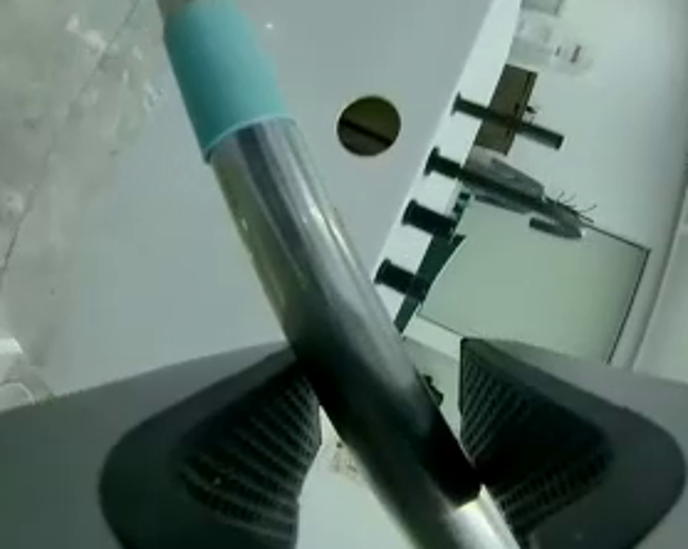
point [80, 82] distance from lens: 52.3 cm
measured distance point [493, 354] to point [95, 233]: 82.8 cm
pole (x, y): [345, 330]
